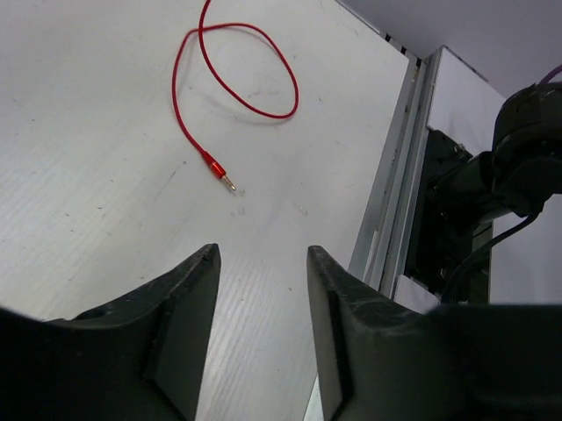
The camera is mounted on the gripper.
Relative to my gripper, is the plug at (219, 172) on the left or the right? Left.
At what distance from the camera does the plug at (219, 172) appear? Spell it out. Twenty-six centimetres.
